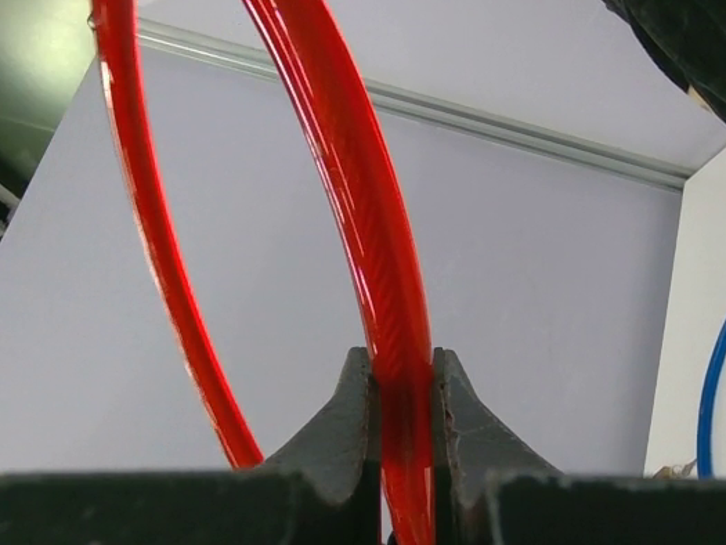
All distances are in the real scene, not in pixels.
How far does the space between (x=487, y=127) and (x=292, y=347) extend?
43.7cm

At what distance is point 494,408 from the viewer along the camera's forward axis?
0.80 meters

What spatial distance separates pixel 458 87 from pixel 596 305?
0.38m

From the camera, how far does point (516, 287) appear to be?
2.786 ft

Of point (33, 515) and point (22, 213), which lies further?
point (22, 213)

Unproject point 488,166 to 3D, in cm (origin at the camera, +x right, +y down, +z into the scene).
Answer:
(19.4, -16.1, 90.3)

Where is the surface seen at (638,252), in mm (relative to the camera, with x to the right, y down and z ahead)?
(414, -30, 863)

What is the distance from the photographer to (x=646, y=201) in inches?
34.93

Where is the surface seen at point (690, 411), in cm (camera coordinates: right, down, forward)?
(38.4, 16.2, 66.0)

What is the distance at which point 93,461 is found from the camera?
78.6cm

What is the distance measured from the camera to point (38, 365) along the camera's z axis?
82.2 cm

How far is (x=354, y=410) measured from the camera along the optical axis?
10.0 cm

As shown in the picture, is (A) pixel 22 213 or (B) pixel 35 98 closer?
(A) pixel 22 213

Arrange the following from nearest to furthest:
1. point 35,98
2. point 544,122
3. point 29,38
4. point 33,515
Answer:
point 33,515
point 544,122
point 29,38
point 35,98

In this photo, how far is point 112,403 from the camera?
0.81m

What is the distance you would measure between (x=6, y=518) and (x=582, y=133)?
3.047ft

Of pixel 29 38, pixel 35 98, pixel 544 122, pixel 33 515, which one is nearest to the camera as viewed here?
pixel 33 515

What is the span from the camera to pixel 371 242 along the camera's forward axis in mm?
107

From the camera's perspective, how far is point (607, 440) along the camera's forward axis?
2.576 ft

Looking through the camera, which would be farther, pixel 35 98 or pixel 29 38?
pixel 35 98

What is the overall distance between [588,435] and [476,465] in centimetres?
79.6

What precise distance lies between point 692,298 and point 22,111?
1.79m

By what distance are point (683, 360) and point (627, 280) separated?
0.17 m
